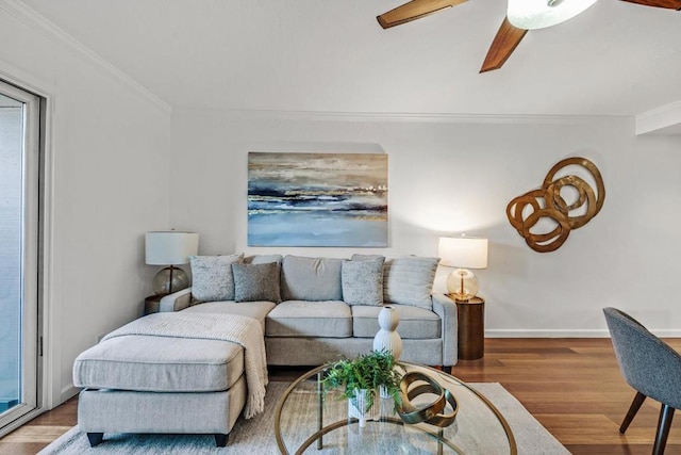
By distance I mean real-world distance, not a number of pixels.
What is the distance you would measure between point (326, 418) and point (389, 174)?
8.63 feet

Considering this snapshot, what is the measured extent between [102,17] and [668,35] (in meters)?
3.47

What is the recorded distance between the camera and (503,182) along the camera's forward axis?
369 centimetres

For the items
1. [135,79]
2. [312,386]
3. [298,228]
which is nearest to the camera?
[312,386]

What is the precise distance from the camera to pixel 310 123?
3684mm

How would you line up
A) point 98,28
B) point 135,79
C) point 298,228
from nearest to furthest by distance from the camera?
point 98,28
point 135,79
point 298,228

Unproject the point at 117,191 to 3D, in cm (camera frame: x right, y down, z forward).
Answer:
(-187, -30, 283)

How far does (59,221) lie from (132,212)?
816 millimetres

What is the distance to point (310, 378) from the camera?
5.95ft

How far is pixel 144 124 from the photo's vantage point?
3.21 metres

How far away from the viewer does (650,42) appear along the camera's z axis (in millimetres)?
2178

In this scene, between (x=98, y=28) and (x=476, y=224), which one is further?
(x=476, y=224)

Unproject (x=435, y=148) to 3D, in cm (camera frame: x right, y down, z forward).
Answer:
(104, -86, 370)

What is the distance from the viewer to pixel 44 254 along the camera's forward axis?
2.15m

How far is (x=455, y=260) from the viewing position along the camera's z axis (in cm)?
323

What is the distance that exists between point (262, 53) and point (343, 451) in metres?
2.43

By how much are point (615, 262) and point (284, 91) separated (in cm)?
390

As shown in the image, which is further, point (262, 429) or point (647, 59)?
point (647, 59)

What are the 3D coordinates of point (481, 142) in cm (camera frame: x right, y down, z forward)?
(154, -93, 370)

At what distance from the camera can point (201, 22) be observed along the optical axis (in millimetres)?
2029

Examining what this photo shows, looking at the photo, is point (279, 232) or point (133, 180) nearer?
point (133, 180)

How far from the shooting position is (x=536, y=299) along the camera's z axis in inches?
145

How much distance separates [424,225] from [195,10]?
2.76 metres
